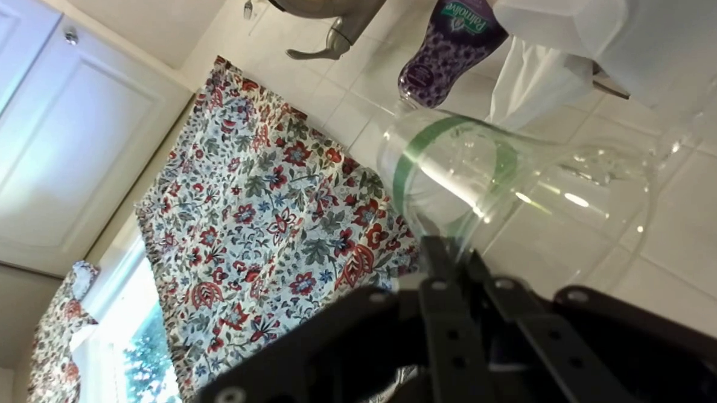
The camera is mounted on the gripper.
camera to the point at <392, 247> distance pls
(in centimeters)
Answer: 51.0 cm
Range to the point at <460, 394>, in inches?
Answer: 2.9 in
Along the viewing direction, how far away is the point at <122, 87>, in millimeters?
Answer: 1435 mm
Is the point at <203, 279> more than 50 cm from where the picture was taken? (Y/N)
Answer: Y
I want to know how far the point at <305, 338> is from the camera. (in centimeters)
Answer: 10.0 cm
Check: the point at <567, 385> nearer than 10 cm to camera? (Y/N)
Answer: Y
